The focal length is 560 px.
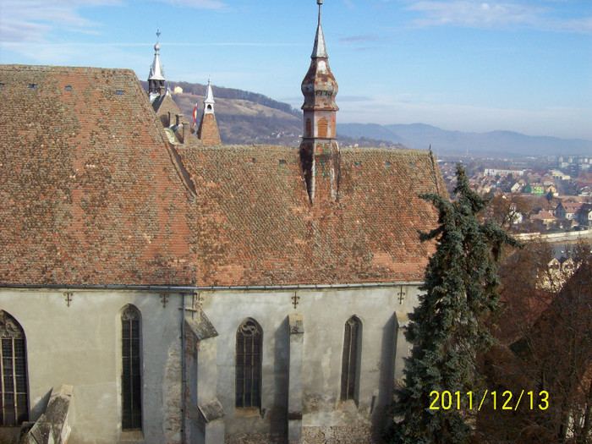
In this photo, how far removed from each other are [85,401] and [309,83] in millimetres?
15981

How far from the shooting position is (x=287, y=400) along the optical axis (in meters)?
22.4

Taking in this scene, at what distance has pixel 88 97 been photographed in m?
22.6

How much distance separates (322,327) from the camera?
22406 mm

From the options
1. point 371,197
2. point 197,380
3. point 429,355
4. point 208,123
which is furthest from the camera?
point 208,123

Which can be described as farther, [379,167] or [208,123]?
[208,123]

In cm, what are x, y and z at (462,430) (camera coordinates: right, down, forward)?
(511, 642, 1719)

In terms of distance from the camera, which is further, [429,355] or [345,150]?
[345,150]

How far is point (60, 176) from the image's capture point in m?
21.1

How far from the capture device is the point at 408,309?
2312 centimetres

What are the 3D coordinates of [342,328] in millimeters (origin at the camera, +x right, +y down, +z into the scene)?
(1863, 4307, 22594)

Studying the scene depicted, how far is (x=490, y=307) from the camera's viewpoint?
16953mm

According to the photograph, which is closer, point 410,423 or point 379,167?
point 410,423

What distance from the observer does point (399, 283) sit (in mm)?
22703

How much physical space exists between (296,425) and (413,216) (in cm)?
1012

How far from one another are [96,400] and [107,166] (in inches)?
347

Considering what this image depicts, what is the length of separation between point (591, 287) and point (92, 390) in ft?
62.0

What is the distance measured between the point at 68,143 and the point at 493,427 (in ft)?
64.7

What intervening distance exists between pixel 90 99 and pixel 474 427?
2007 cm

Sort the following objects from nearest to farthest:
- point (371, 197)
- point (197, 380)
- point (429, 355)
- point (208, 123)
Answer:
point (429, 355), point (197, 380), point (371, 197), point (208, 123)

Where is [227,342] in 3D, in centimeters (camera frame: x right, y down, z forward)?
(-266, 464, 2161)

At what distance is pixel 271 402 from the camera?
883 inches

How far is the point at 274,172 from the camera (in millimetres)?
24469
